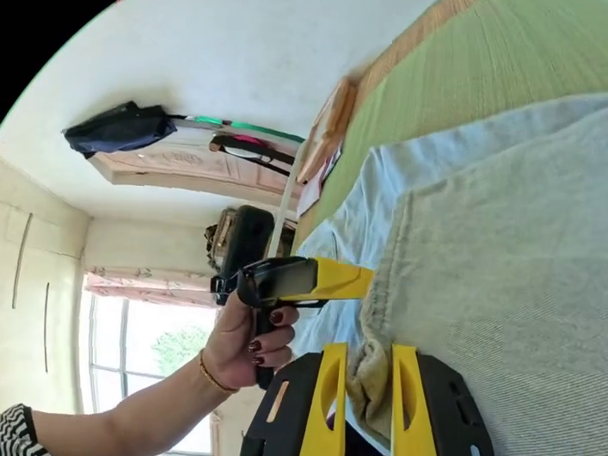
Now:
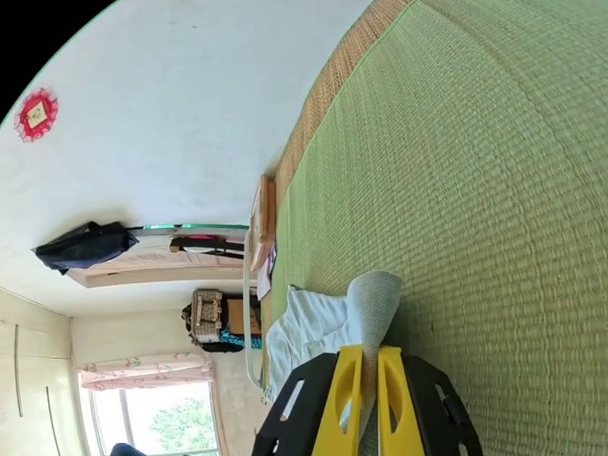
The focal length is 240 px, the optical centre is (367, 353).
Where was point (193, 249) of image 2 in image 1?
[235, 152]
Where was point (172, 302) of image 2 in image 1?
[198, 219]
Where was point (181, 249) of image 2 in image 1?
[222, 149]
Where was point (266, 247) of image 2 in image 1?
[328, 148]
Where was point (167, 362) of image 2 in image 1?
[178, 280]
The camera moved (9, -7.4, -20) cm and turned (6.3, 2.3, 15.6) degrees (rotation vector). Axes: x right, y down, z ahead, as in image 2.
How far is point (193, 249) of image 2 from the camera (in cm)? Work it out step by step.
In image 1: (235, 152)
Lens distortion: too large to triangulate
Estimated depth ≈ 101.8 cm
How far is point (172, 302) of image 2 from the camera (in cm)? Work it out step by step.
In image 1: (198, 219)
Lens distortion: too large to triangulate
Estimated depth ≈ 196.1 cm
